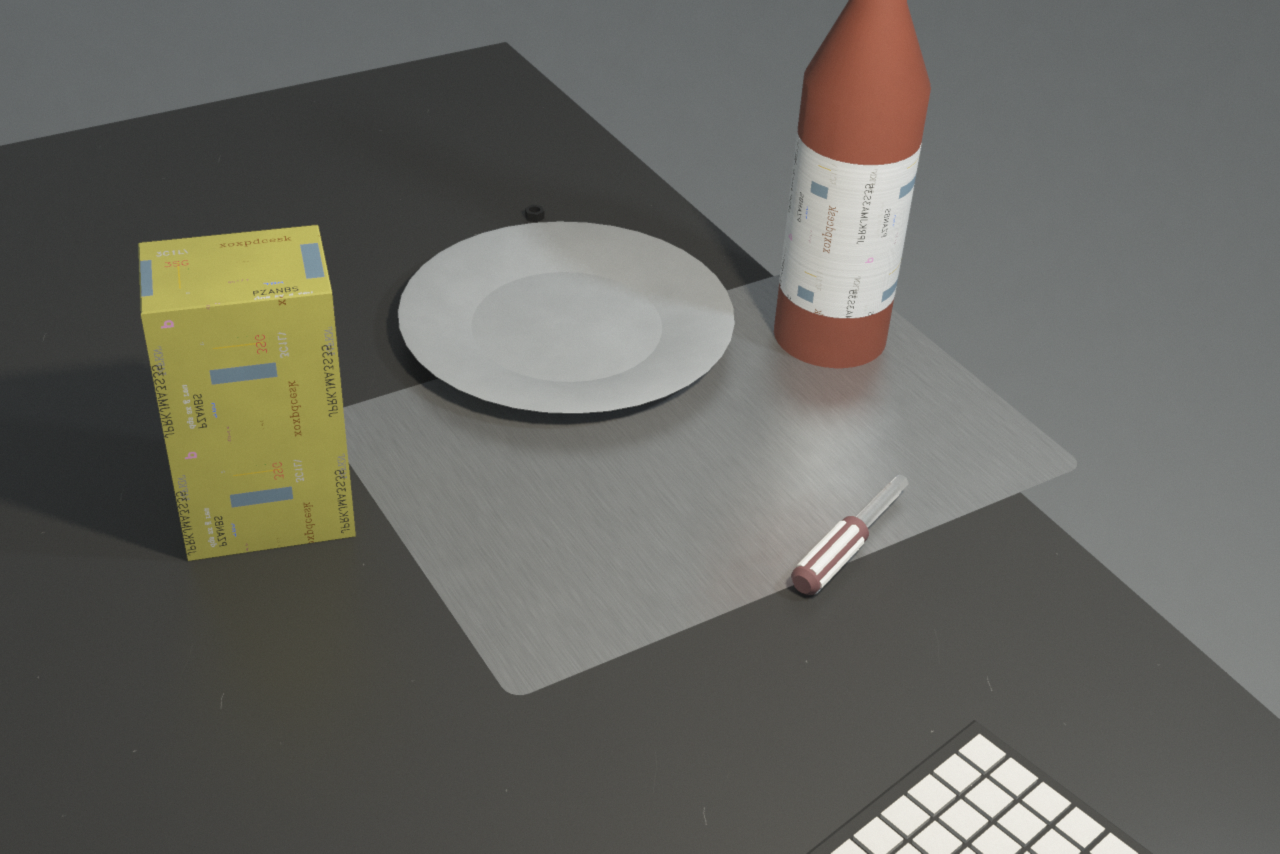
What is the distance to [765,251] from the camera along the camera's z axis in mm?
2307

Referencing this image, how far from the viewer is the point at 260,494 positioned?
0.834 meters

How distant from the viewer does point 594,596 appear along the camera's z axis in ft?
2.762

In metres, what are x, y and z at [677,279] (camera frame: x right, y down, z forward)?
(0.026, -0.101, 1.067)

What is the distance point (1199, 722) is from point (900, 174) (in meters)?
0.358

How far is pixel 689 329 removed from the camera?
1024 mm

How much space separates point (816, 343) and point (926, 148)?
5.462 feet

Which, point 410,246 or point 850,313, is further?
point 410,246

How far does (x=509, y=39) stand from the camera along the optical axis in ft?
9.299

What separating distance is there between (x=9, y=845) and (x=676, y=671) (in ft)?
1.071

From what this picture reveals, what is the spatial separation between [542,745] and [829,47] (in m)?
0.435

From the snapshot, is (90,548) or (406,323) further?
(406,323)

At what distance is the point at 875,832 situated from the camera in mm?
708

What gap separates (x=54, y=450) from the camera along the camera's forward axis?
917 mm

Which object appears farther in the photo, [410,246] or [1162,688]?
[410,246]

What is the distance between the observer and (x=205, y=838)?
71.0 cm

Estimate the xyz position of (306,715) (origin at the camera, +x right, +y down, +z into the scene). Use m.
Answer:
(-0.165, 0.143, 0.769)
